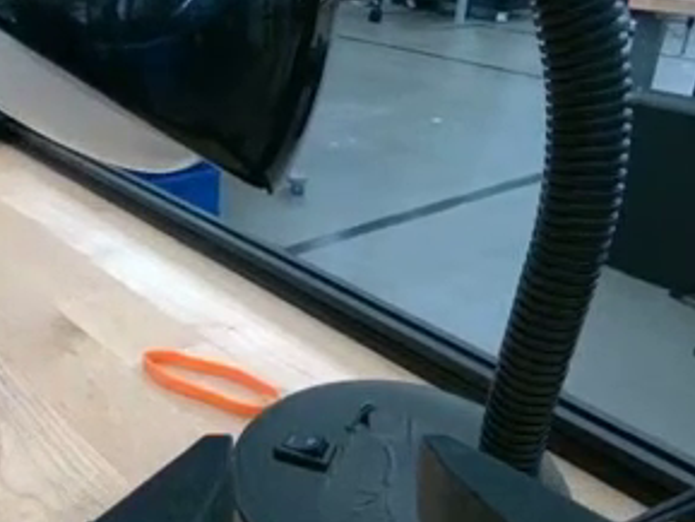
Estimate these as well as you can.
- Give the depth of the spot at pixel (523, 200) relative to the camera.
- That's 315.6 cm.
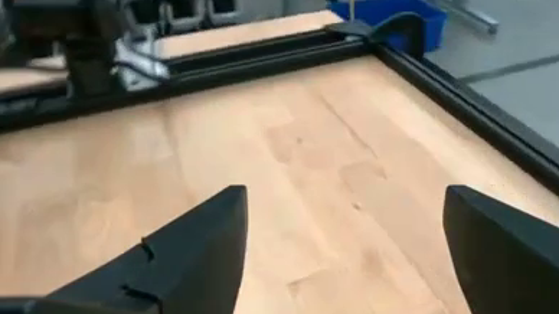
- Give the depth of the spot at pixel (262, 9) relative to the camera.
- That's 278.7 cm.
